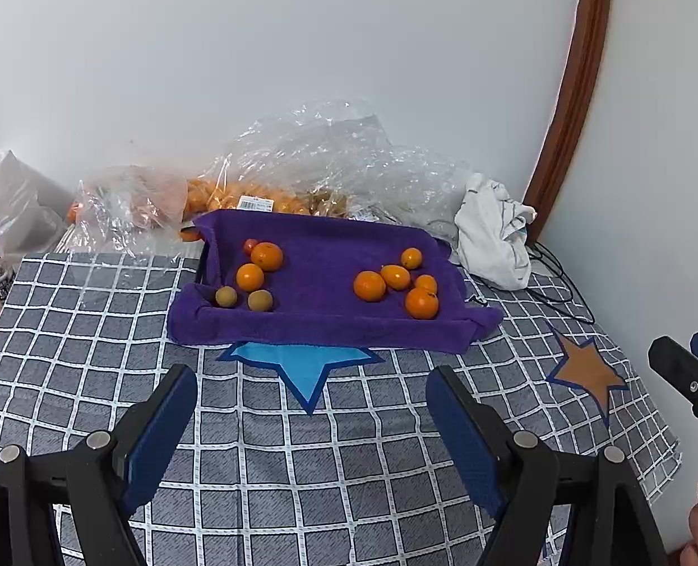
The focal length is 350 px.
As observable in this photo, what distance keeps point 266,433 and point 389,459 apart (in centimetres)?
11.5

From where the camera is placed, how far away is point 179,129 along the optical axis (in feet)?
1.659

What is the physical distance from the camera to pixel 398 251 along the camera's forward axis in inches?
21.08

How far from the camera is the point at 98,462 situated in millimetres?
56

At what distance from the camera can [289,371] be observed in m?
0.342

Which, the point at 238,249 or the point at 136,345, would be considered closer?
the point at 136,345

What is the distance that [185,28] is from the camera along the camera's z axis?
1.295 ft

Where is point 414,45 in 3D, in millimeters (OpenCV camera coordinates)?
(127, -418, 498)

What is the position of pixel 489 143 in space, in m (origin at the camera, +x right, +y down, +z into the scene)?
(0.307, -0.294, 0.654)

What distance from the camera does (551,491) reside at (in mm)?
57

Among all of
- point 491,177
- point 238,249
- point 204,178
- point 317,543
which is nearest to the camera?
point 317,543

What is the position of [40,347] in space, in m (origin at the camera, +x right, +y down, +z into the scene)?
(-0.336, 0.075, 0.261)

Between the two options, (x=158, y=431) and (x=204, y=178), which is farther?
(x=204, y=178)

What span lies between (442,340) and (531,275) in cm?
31.8

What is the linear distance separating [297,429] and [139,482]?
0.245 meters

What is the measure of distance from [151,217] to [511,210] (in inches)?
22.25

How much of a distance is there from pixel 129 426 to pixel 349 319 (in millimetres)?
301

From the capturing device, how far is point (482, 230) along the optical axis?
20.86 inches

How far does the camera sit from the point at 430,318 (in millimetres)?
423

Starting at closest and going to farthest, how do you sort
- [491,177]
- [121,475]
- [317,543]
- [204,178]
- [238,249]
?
[121,475] < [317,543] < [238,249] < [204,178] < [491,177]

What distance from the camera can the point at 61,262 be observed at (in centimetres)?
34.7

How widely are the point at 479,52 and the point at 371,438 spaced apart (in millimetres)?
667
